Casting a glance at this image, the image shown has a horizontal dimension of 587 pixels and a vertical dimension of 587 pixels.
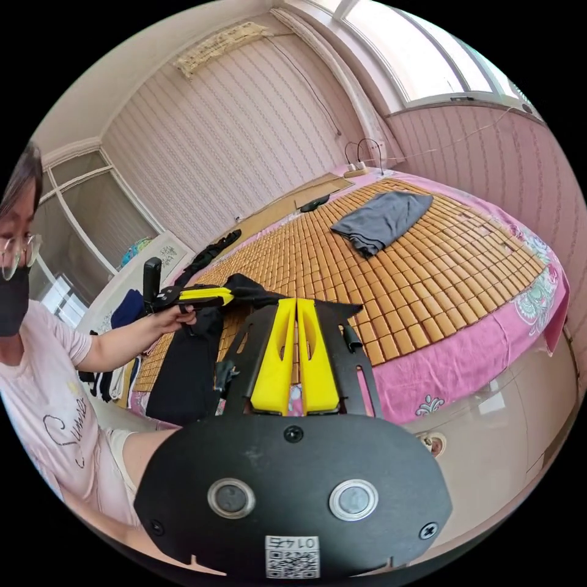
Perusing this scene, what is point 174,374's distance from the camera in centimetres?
46.9

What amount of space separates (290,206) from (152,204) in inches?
75.46

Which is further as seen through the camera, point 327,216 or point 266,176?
point 266,176

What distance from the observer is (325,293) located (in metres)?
0.381

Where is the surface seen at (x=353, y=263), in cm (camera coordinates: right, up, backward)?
(14.6, 8.9, -39.5)

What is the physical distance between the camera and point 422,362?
19.0cm

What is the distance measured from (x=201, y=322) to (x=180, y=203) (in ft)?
6.313

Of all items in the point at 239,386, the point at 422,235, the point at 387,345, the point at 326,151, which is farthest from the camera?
the point at 326,151

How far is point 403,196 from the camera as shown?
45.6 cm

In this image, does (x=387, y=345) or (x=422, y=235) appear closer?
(x=387, y=345)

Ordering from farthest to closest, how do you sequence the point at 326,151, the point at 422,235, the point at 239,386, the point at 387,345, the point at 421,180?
the point at 326,151
the point at 421,180
the point at 422,235
the point at 387,345
the point at 239,386

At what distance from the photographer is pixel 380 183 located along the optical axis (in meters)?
0.657

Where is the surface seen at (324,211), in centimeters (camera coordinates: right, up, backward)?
(14.5, 40.9, -72.2)

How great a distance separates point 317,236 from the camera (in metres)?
0.585

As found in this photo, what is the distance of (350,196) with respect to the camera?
0.708m

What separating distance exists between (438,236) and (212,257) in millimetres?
1374

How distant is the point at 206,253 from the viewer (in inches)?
50.16

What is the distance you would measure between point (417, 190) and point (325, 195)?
51.5 centimetres

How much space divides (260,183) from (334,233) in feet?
4.958

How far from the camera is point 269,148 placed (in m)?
1.298

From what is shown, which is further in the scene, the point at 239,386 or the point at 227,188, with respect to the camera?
the point at 227,188

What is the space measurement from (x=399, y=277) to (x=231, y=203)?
1958 mm

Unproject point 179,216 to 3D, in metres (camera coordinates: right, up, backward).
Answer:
(-1.418, 1.036, -1.714)
